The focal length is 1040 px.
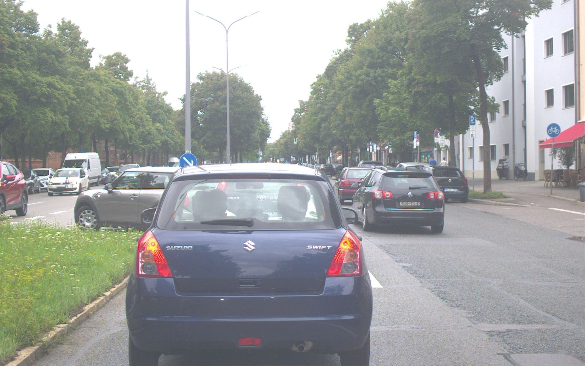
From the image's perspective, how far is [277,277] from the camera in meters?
6.71

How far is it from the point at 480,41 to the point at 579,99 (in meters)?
19.3

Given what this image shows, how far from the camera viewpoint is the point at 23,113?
62.7 m

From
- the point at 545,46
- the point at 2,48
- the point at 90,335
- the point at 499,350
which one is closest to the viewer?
the point at 499,350

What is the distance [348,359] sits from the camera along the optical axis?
673 cm

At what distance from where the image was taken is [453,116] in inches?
1884

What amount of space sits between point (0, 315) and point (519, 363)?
3.99 metres

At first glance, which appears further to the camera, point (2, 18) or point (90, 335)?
point (2, 18)

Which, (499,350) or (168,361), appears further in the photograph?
(499,350)

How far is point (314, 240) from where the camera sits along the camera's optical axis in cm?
679

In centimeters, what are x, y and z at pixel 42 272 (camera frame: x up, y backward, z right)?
(-99, -1115, -265)

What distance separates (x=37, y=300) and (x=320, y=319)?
3.50 metres

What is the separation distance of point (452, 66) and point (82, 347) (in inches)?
1386

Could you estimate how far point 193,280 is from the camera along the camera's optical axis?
678 centimetres

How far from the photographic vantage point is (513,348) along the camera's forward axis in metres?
8.78

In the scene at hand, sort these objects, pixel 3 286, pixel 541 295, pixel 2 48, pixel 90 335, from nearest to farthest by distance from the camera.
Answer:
pixel 90 335
pixel 3 286
pixel 541 295
pixel 2 48

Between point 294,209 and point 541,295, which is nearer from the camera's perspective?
point 294,209

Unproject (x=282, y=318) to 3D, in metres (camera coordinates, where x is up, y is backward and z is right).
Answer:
(-0.87, -6.58, -0.05)

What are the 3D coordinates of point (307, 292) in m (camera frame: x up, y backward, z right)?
(-0.73, -6.74, 0.11)

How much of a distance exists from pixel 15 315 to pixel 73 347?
70 centimetres

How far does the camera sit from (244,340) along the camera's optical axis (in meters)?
6.68

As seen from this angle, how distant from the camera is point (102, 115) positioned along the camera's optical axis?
79.4 meters

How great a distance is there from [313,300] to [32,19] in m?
60.0
